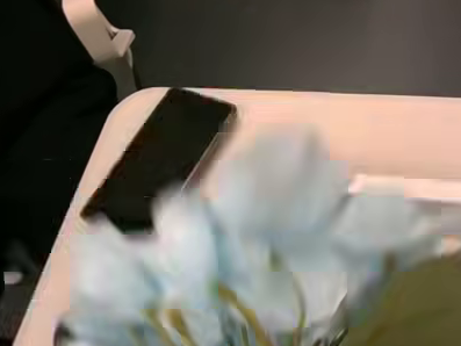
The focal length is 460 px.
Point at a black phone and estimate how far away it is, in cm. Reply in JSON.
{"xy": [158, 155], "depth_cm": 43.1}
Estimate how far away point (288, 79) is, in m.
1.44
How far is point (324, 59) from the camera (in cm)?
144.5
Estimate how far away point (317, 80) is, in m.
1.42
